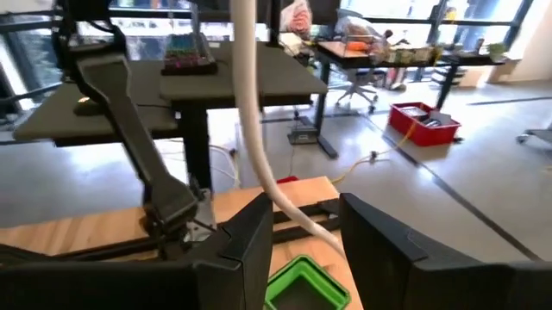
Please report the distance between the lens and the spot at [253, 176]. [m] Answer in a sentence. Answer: The spot at [253, 176] is at a depth of 2.00 m.
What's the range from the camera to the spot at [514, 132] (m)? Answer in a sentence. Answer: In camera coordinates, the spot at [514, 132] has a depth of 2.94 m.
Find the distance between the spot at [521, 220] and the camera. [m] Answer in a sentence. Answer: The scene depth at the spot at [521, 220] is 1.83 m.
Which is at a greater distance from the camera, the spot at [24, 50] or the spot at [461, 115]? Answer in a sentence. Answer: Of the spot at [24, 50] and the spot at [461, 115], the one with the larger depth is the spot at [461, 115].
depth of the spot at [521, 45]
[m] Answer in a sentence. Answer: The distance from the camera to the spot at [521, 45] is 4.13 m.
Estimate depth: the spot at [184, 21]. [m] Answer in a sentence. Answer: From the lens, the spot at [184, 21] is about 2.88 m away.
